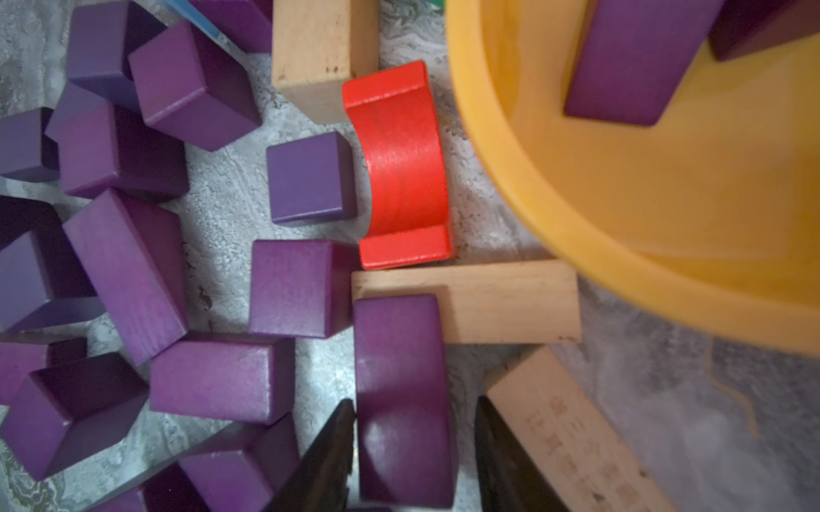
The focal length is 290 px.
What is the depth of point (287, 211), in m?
0.110
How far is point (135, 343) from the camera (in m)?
0.118
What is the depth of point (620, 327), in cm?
9.9
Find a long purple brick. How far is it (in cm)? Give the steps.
Position in the image: (220, 376)
Edges: (151, 369), (294, 383)
Span in the image = √((294 − 151)² + (383 − 369)²) = 144 px
Actual span ≈ 6.0 cm
Distance from the camera = focal length × actual span / span in the image = 290 × 6.0 / 144 = 12.1 cm
